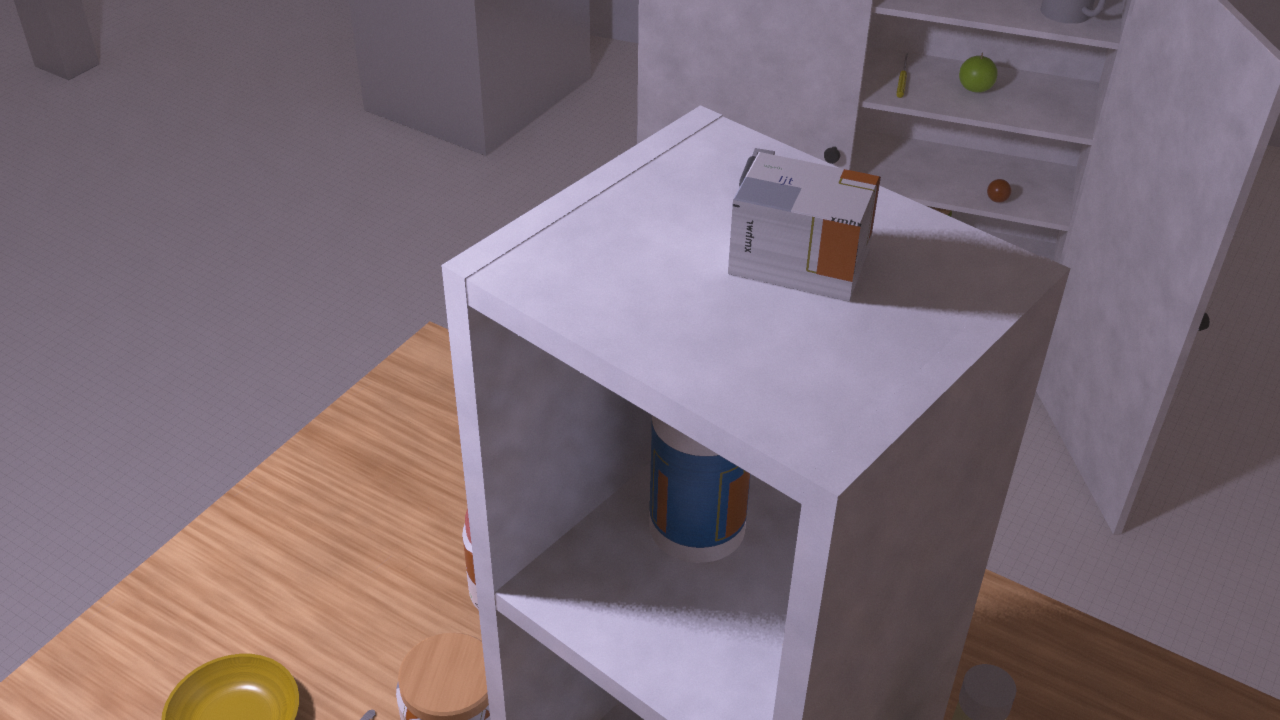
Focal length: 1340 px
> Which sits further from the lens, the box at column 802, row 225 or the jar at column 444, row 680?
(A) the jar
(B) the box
A
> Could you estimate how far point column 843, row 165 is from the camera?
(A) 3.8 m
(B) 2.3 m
B
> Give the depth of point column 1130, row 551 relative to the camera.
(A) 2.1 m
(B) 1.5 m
A
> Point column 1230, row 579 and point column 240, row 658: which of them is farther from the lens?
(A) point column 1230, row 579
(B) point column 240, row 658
A
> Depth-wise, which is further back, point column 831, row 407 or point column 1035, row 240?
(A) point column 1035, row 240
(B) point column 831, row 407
A
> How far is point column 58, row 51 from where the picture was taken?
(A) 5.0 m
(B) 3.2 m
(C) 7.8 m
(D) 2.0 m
B
